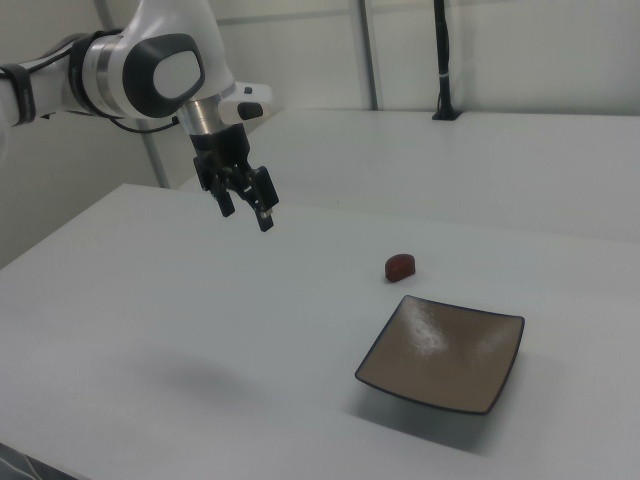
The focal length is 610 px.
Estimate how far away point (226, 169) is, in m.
0.862
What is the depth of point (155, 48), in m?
0.680
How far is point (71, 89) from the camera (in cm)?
72.4
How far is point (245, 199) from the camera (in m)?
0.864
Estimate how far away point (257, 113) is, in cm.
79.7
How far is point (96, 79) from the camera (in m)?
0.694
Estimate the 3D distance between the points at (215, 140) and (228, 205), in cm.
16.0
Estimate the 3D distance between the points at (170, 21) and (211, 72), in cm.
8.2
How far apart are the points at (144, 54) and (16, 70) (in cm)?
14.3
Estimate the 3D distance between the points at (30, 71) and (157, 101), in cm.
14.6
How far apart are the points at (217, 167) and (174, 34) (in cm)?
19.1
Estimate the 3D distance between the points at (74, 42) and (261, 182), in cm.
28.8
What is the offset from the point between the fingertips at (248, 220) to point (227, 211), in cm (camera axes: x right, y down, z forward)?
-3.6, -1.5, 2.2
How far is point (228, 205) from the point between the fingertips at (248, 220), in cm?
4.6
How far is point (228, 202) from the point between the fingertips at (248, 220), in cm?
4.8
